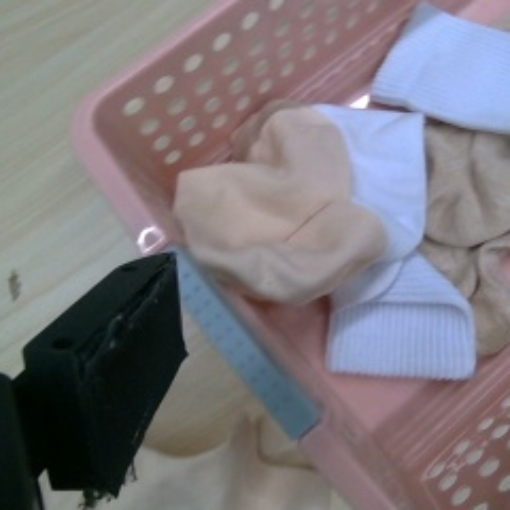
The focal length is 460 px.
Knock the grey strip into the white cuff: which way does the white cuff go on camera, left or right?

right

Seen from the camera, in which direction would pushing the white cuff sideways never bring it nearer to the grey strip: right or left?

right

